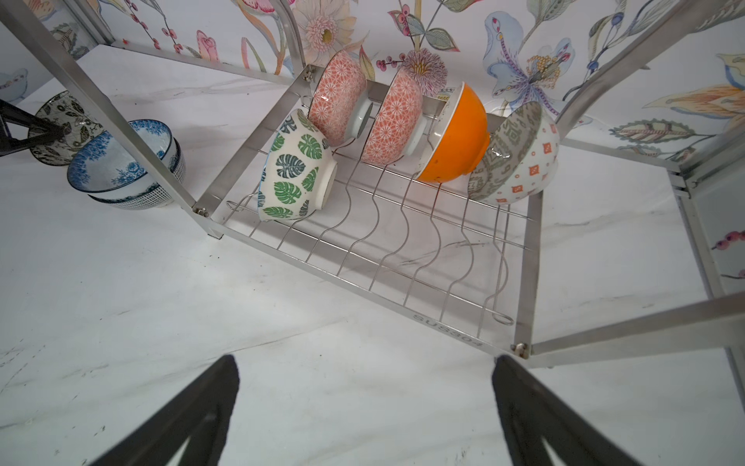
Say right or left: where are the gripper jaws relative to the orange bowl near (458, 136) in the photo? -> left
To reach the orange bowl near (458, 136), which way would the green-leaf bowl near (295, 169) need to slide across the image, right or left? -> right
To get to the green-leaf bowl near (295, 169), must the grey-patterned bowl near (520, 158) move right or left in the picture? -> left
